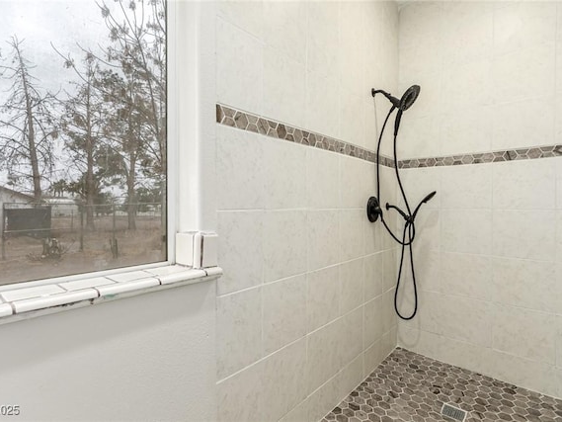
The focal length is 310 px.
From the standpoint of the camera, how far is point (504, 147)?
1.71m

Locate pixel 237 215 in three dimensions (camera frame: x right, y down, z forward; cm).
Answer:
(-15, 2, 105)

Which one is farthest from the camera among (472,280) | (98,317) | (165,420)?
(472,280)

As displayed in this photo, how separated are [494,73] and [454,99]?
219mm

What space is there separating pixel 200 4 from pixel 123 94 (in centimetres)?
35

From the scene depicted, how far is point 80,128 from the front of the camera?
796 millimetres

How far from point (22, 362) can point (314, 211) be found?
1051 mm

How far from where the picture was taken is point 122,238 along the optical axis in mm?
875

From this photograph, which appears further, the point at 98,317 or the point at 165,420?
the point at 165,420

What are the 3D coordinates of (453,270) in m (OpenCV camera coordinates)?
(1.04, 0.36, 1.89)

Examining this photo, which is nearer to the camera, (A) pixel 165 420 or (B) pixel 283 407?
(A) pixel 165 420

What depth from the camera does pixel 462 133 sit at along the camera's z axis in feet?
6.06

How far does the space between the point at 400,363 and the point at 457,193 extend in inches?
42.8

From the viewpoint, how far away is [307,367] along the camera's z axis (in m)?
1.35

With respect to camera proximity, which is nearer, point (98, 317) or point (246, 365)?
point (98, 317)

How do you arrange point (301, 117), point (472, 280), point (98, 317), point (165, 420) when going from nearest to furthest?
point (98, 317), point (165, 420), point (301, 117), point (472, 280)

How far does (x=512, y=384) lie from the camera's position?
5.58 ft

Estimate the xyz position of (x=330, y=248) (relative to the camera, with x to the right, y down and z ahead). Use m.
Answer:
(0.23, 0.18, 1.47)

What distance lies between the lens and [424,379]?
1730 millimetres

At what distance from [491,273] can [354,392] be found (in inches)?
39.8

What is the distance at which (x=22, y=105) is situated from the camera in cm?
71

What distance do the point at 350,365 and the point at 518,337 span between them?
927 millimetres

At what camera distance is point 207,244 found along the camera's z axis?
0.92 m
